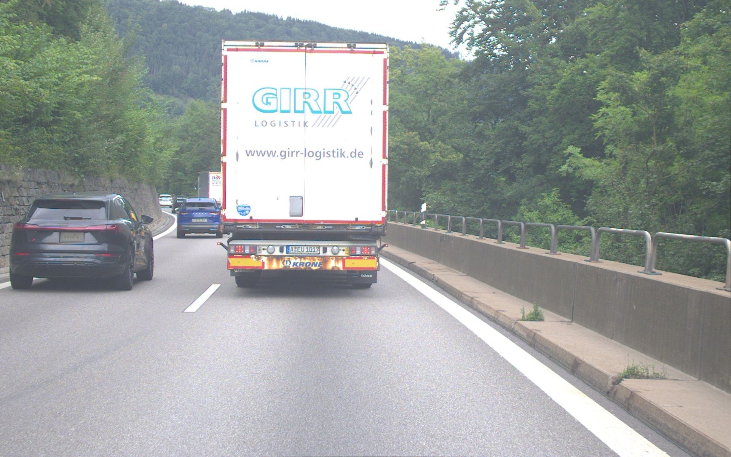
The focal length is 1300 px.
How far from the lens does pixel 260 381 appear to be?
11140mm

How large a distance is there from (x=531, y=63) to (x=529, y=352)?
45241 mm

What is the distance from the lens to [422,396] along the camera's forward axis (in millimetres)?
10429

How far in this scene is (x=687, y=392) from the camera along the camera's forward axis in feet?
31.9

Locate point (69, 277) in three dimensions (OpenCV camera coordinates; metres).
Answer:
(-4.49, 0.81, 19.95)

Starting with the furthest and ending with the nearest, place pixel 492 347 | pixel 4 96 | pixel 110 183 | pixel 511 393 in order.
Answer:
1. pixel 110 183
2. pixel 4 96
3. pixel 492 347
4. pixel 511 393

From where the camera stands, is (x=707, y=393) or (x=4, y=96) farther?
(x=4, y=96)

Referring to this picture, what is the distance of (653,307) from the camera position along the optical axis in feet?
39.6

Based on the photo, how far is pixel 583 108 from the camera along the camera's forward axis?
53190mm

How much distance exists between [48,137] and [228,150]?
15.5m

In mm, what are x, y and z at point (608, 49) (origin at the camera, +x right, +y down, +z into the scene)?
(10464, -7379, 55684)

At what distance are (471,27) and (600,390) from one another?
5351 cm

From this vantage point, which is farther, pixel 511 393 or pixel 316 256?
pixel 316 256

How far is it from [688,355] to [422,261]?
19501 mm

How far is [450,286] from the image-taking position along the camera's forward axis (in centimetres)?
2359

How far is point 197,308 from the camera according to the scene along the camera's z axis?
18.4m

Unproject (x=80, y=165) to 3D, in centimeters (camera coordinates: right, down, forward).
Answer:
(-838, -172, 3871)

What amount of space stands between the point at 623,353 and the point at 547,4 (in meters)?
45.3

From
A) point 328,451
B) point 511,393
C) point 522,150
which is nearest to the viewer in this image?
point 328,451

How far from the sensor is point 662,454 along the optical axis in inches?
316

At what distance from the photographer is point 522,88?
58.0 metres

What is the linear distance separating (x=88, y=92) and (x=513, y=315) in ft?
75.0

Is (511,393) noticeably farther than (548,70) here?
No
